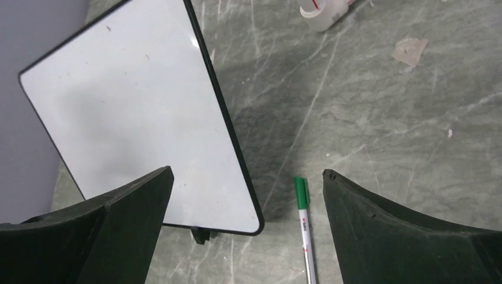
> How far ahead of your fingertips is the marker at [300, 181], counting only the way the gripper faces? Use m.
approx. 0.092 metres
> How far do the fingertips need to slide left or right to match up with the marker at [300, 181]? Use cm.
6.3 centimetres right
